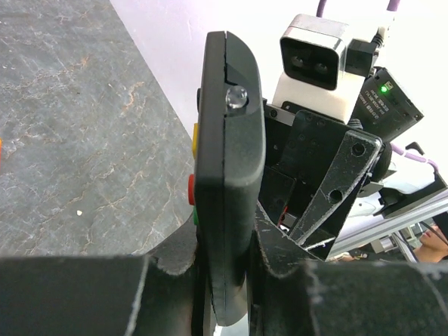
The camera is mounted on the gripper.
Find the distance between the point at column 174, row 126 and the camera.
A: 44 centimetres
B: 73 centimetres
B: 73 centimetres
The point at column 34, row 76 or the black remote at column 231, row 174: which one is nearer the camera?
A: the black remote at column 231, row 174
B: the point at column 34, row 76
A: the black remote at column 231, row 174
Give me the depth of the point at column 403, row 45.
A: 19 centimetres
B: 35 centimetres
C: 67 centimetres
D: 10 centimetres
C: 67 centimetres
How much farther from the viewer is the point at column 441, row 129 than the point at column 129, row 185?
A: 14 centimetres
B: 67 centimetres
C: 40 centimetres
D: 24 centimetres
D: 24 centimetres
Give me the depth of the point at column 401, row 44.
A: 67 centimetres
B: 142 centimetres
A: 67 centimetres
